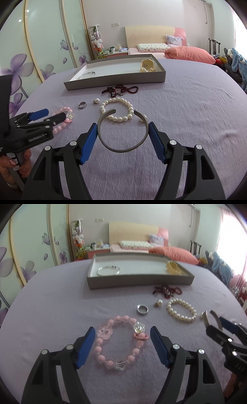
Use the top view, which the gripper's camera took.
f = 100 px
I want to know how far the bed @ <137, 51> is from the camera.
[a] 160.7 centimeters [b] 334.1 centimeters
a
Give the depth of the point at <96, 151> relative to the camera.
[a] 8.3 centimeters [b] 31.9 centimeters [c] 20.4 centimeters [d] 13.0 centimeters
d
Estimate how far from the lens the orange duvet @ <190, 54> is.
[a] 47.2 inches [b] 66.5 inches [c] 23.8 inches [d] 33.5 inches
d
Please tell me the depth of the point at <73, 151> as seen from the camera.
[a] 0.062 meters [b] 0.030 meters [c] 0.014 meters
a
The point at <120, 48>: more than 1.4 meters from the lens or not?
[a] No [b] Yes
b
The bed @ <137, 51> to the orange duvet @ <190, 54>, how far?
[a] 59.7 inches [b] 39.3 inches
b
